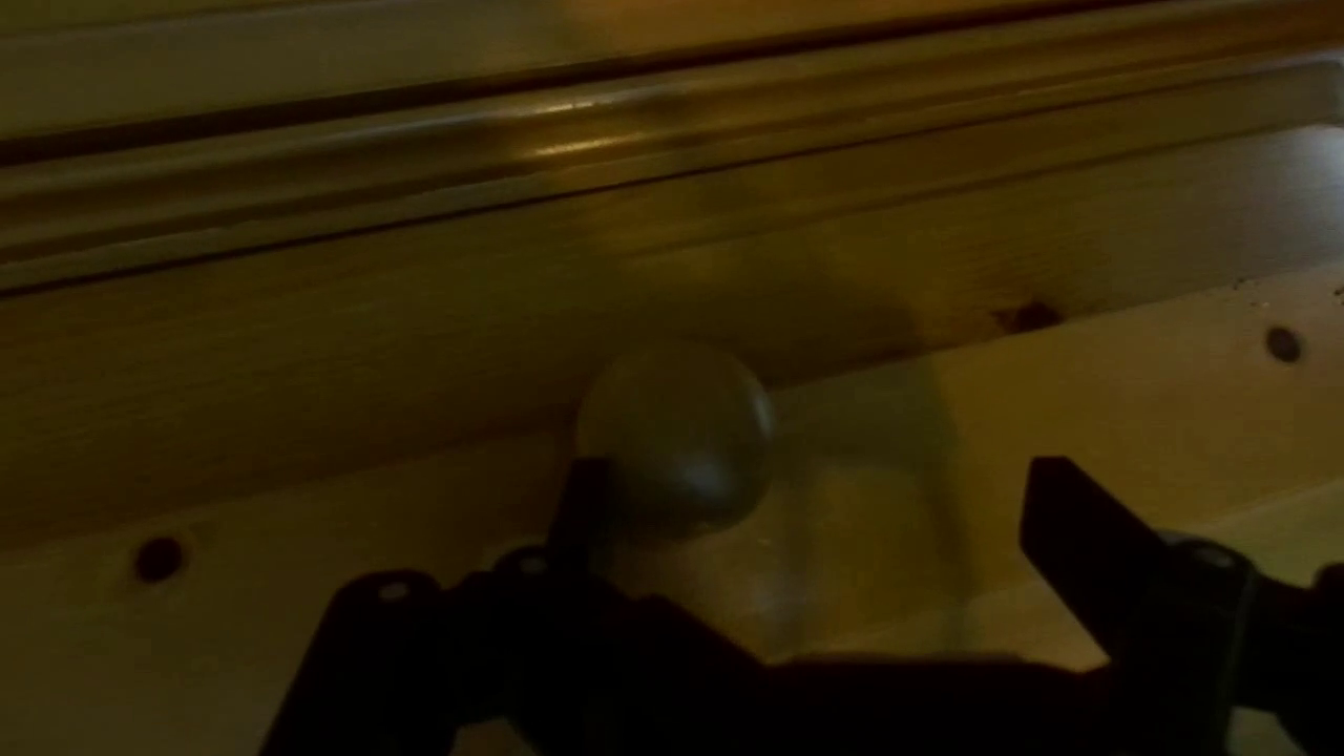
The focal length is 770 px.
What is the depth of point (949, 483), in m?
0.189
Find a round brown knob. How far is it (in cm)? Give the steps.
Position in the image: (683, 420)
Opposite edges: (663, 539), (685, 343)
Span in pixels = √((685 − 663)² + (539 − 343)²) = 197 px
True span ≈ 4.4 cm
Distance from the camera = focal length × true span ÷ span in pixels = 770 × 4.4 ÷ 197 = 17.2 cm
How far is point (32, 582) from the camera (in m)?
0.156
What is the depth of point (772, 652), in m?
0.168
